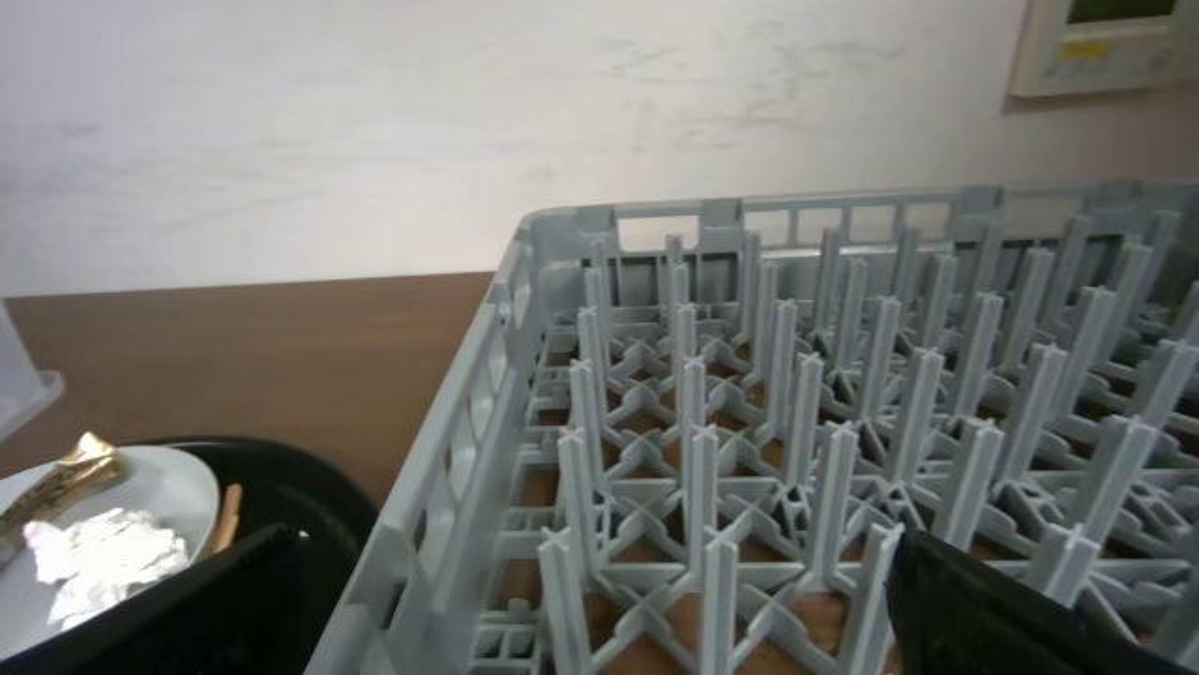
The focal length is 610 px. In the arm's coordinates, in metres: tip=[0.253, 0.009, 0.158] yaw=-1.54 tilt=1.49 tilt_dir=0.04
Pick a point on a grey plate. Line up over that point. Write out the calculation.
Grey plate: at (169, 486)
Where the gripper would land: below the picture
Gap right in the picture ≈ -0.267 m
Gap up in the picture ≈ 0.199 m
Picture right, in the arm's axes = (cos(yaw), sin(yaw)) = (cos(-1.54), sin(-1.54)) = (0.031, -1.000)
Picture up, in the arm's axes = (-sin(yaw), cos(yaw)) = (1.000, 0.031)
Move = gap right × picture right + gap up × picture up = -0.267 × (0.031, -1.000) + 0.199 × (1.000, 0.031) = (0.191, 0.273) m
Target = tip + move = (0.253, 0.009) + (0.191, 0.273) = (0.444, 0.282) m
Length of the move = √(0.191² + 0.273²) = 0.333 m
Lined up before the move (within 0.02 m)? 0.333 ≥ 0.02, so no
